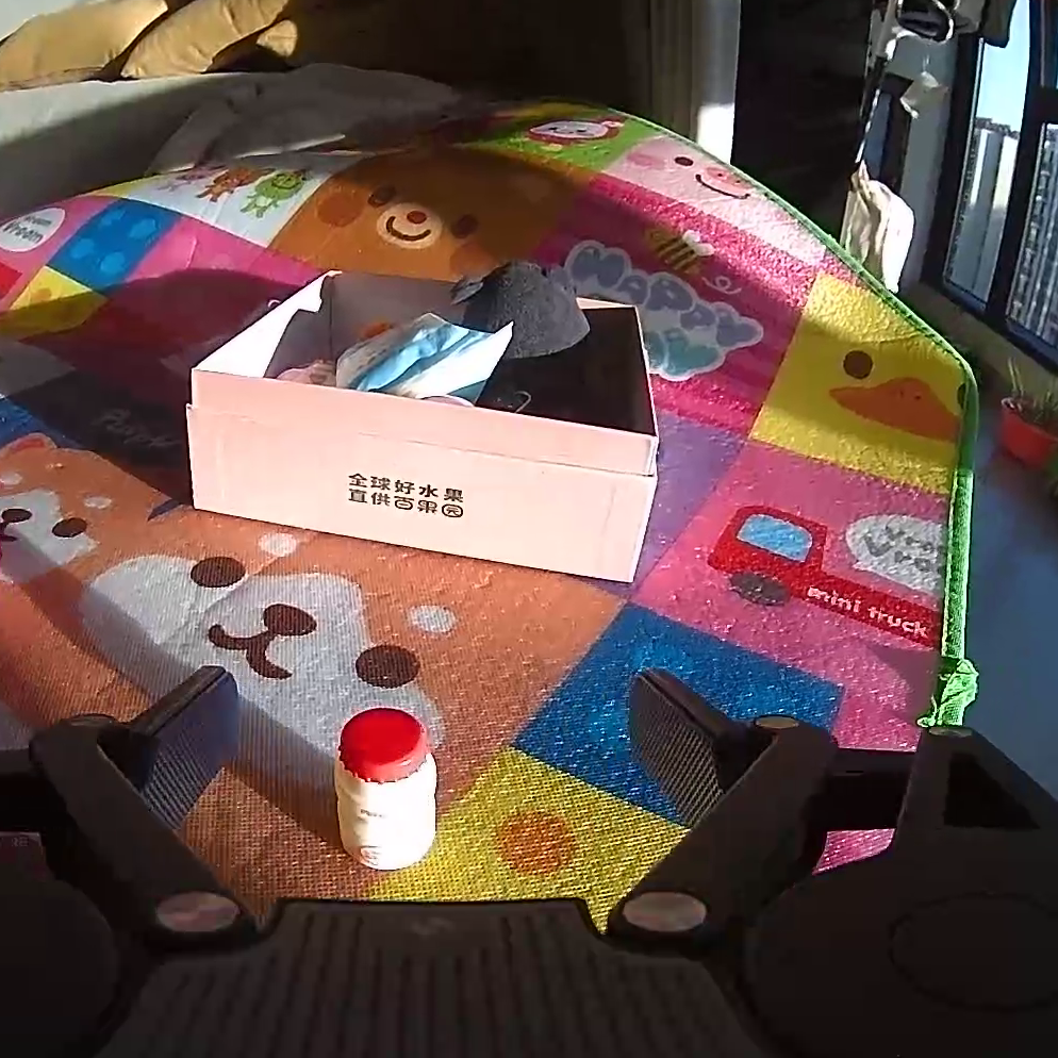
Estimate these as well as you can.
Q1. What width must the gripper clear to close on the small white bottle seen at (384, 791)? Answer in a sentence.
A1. Side to side, the width of the small white bottle seen at (384, 791) is about 1.0 inches.

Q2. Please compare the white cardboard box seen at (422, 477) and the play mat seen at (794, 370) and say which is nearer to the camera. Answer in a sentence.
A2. In this photo, of the white cardboard box seen at (422, 477) and the play mat seen at (794, 370), the one closer to the camera is the white cardboard box.

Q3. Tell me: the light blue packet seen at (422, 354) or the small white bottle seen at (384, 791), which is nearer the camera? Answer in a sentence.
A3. Between the light blue packet seen at (422, 354) and the small white bottle seen at (384, 791), the one more in the foreground is the small white bottle.

